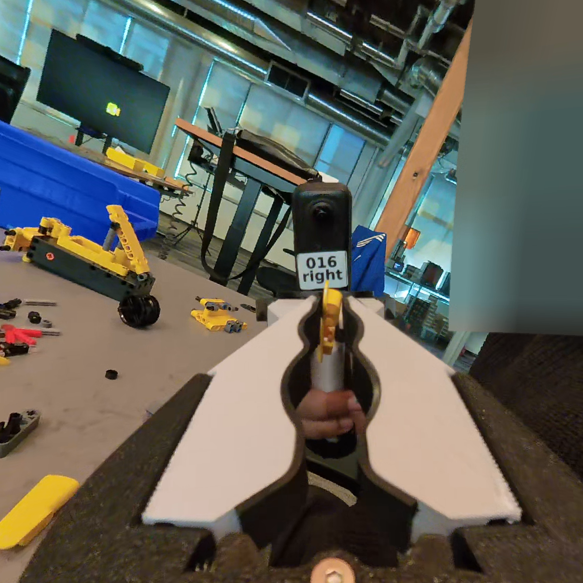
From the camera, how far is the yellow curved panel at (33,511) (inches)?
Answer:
5.9
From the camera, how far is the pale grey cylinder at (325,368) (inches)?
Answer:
10.0
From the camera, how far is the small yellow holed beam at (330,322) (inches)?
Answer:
5.6
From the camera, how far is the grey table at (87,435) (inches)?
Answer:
8.4
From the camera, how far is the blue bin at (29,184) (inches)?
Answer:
19.5
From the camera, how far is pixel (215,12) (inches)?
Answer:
205.7
